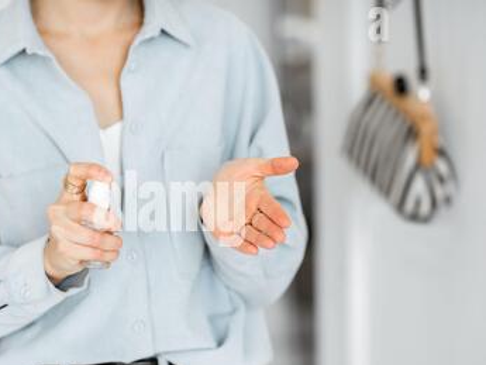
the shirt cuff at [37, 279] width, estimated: 0.3 ft.
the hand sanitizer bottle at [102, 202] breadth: 0.1 ft.
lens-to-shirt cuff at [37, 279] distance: 5.5 ft.
